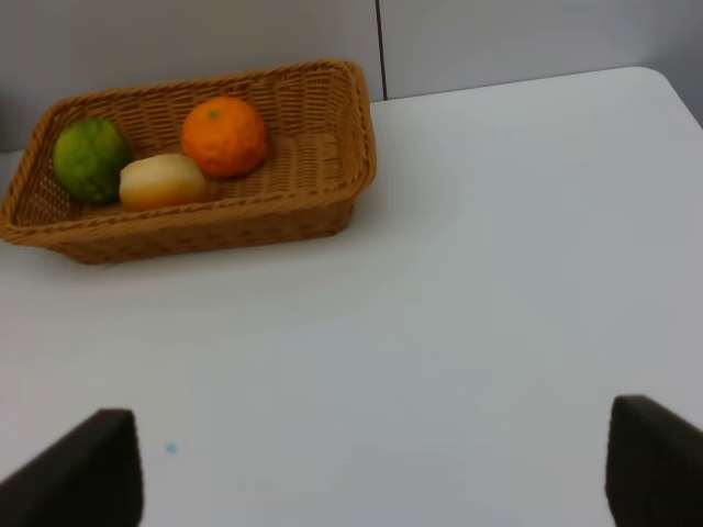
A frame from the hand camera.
If this photo were flipped top to bottom, which half would the peach-like fruit seen at (162,181) appear in, right or left?
(a) right (b) left
b

Sweeping your eyes across from the right edge, would the peach-like fruit seen at (162,181) be seen after or before the midpoint?
(a) after (b) before
a

